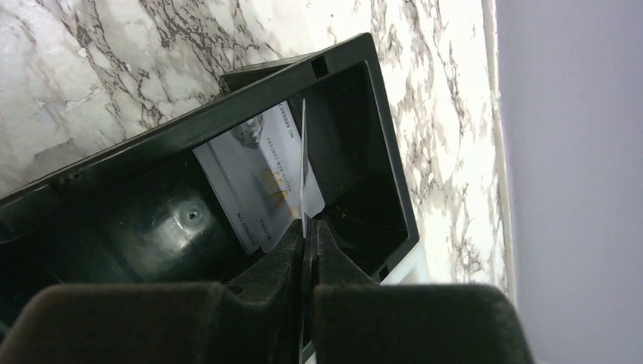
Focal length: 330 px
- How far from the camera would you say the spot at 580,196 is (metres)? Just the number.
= 0.43
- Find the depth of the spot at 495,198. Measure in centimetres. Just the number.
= 46
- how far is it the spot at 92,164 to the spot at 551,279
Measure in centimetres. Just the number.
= 64
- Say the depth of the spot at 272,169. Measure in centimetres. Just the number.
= 20
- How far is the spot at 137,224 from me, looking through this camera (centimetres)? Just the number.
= 16
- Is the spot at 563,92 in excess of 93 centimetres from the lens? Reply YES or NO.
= NO.
